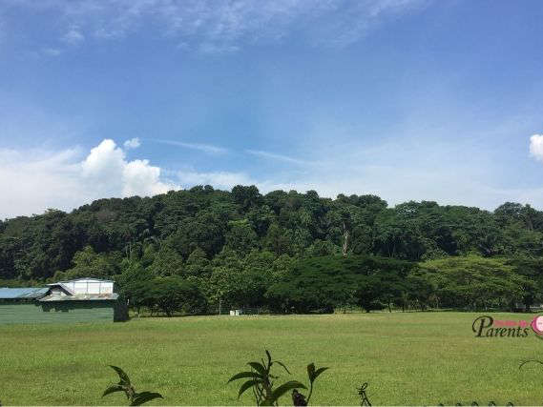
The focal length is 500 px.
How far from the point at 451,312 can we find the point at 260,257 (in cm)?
2087

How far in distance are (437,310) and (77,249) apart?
51851 mm

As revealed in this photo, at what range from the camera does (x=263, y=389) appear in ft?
5.71

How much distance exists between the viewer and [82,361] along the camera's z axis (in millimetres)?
15089

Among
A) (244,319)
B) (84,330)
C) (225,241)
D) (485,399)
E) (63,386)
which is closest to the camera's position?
(485,399)

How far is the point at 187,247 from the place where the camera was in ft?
223

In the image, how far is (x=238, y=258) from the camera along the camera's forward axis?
2284 inches

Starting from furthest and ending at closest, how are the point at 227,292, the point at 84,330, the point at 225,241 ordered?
the point at 225,241, the point at 227,292, the point at 84,330

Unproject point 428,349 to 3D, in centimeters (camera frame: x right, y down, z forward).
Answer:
(547, 508, 1732)

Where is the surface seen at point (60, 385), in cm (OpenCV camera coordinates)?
(-482, 416, 1141)

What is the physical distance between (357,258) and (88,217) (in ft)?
149

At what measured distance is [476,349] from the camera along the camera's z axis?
1743 cm

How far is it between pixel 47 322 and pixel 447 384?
1238 inches

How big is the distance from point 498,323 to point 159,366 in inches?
757

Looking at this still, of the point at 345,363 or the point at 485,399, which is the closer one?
the point at 485,399

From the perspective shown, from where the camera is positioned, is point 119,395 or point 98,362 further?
point 98,362

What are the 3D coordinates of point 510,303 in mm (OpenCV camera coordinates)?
(25819, 10856, 53876)

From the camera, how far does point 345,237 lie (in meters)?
77.7

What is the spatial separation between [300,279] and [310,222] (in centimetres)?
3231

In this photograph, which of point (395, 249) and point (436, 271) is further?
point (395, 249)

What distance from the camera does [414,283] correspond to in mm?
49962

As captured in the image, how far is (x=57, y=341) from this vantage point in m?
21.7

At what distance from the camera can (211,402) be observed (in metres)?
9.56
